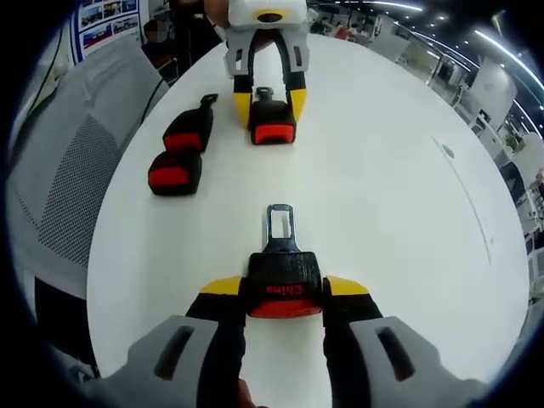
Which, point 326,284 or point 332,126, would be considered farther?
point 332,126

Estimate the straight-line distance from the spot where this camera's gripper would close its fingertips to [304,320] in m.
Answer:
0.033

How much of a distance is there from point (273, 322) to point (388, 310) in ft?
0.330

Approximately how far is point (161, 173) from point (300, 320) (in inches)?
6.73

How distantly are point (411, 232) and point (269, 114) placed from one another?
208 millimetres

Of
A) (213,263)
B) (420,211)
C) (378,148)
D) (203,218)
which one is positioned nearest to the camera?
(213,263)

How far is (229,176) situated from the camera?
178 mm

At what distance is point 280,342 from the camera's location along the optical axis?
103mm

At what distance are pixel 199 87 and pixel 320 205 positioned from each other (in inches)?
13.80

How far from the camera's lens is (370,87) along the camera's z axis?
0.364 metres

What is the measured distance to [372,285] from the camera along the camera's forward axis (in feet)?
0.423

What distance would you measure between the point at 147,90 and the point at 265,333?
0.456 metres

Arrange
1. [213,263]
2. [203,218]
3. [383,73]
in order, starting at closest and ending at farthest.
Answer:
[213,263] < [203,218] < [383,73]

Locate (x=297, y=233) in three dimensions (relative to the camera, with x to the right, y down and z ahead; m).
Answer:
(0.017, 0.025, 0.151)

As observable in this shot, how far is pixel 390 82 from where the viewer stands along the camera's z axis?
0.437m

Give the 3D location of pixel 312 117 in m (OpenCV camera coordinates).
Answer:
(0.054, -0.131, 0.249)

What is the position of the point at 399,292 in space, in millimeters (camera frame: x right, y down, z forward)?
(113, 82, 124)

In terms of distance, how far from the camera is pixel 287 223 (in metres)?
0.150

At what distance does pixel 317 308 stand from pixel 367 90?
1.563 ft

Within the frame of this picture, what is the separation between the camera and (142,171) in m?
0.177

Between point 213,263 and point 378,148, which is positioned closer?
point 213,263

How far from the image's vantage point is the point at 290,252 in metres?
0.124

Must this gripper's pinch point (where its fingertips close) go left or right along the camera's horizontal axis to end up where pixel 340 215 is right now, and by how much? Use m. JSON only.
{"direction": "right", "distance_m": 0.056}

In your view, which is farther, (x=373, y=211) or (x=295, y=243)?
(x=373, y=211)

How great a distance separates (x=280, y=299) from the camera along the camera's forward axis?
0.328ft

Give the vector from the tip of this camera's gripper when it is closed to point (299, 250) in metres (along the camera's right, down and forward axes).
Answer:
(0.014, -0.026, 0.012)

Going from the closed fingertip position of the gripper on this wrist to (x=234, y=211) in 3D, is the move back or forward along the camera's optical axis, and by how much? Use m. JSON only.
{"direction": "forward", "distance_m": 0.032}
